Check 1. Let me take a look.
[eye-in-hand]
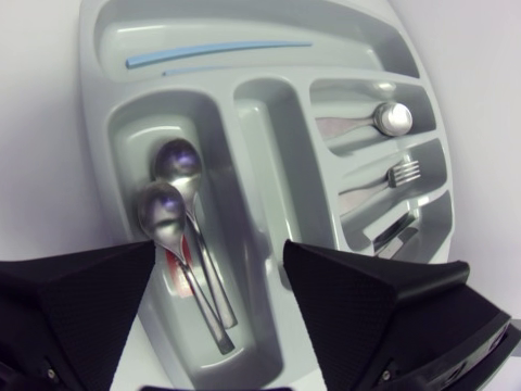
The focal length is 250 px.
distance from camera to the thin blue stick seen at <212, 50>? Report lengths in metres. 0.157 m.
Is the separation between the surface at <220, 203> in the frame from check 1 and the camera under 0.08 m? No.
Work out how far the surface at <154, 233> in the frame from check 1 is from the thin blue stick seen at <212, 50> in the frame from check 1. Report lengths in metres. 0.135 m.
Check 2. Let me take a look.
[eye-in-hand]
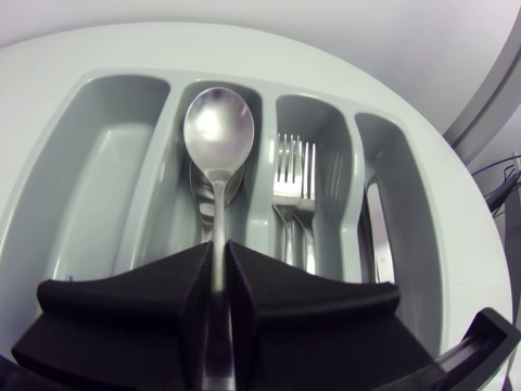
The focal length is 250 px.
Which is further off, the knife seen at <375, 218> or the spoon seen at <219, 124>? The knife.
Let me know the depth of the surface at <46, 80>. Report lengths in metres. 0.211 m.
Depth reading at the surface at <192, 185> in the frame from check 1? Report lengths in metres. 0.129 m.
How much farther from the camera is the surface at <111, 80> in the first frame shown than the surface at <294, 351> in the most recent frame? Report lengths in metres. 0.057 m.
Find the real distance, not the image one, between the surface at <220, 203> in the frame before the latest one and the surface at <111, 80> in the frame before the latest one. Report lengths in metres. 0.091 m.
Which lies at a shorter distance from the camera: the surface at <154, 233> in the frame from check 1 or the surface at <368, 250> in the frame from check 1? The surface at <154, 233> in the frame from check 1.
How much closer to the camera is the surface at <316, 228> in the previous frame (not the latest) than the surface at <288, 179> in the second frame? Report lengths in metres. 0.035 m.
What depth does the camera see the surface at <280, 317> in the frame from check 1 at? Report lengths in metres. 0.129 m.
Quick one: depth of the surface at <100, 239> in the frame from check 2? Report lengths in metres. 0.143 m.
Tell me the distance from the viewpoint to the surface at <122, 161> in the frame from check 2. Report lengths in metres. 0.177 m.
